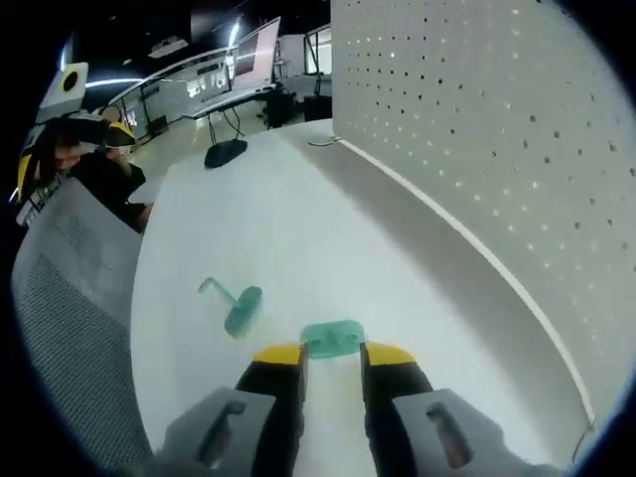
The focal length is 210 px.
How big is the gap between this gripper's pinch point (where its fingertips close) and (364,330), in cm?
2.3

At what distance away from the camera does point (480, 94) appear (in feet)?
0.381

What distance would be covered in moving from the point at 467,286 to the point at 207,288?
9.59 inches

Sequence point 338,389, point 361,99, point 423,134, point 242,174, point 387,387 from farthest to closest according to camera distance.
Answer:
point 242,174 → point 361,99 → point 423,134 → point 338,389 → point 387,387

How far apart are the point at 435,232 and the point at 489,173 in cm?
9.0

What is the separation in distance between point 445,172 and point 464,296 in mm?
134

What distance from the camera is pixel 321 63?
3.842 metres

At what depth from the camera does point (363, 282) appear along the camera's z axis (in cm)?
17.4

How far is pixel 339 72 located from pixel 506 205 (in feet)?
1.088

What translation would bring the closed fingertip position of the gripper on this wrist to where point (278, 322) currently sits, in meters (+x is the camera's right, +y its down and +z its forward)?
(-0.052, 0.005, 0.022)

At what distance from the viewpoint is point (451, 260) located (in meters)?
0.186

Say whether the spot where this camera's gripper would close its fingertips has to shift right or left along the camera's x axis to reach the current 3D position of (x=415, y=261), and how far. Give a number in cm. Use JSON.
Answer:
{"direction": "right", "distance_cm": 6.8}

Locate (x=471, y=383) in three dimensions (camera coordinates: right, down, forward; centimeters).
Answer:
(10.6, 10.6, 10.7)

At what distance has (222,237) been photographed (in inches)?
8.37

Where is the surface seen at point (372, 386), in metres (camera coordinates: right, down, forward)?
(0.016, 0.055, 0.067)

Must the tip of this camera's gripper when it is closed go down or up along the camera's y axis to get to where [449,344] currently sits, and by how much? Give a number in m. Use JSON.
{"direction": "down", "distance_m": 0.023}

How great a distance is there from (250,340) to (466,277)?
198 mm

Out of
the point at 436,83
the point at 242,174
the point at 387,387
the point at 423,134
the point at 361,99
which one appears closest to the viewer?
the point at 387,387

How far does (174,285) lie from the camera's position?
16.8 cm

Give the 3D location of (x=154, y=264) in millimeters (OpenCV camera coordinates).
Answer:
(-212, 25, 184)

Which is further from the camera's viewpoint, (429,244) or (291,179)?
(291,179)

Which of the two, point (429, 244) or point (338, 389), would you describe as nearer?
point (338, 389)

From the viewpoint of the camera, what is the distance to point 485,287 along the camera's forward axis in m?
0.163

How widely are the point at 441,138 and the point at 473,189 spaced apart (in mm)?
64

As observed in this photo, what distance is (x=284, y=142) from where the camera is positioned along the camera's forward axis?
399 millimetres

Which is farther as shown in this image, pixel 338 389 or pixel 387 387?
pixel 338 389

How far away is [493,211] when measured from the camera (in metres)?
0.161
